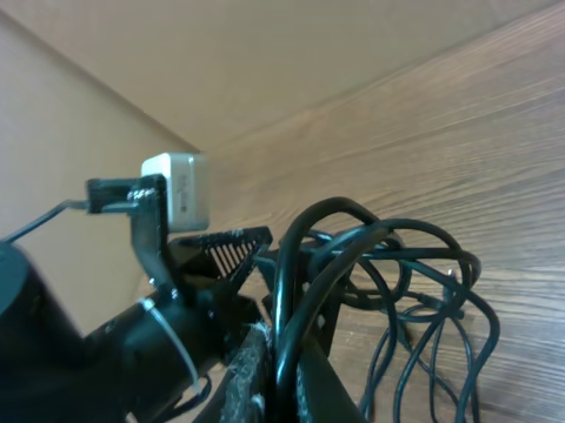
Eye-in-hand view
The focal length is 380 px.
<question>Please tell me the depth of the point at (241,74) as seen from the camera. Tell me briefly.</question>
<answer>31.4 in.</answer>
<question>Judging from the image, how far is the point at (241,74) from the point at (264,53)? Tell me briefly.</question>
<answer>Around 3.4 in, point to point.</answer>
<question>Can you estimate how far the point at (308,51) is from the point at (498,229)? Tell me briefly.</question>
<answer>About 18.1 in.</answer>
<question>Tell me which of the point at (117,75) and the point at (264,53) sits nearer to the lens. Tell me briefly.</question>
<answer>Closer: the point at (264,53)</answer>
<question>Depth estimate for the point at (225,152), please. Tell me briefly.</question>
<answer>About 40.0 in.</answer>
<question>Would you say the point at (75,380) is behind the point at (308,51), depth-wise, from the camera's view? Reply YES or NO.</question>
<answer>NO</answer>
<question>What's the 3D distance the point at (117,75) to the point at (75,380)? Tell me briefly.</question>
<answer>Somewhere around 36.5 in.</answer>
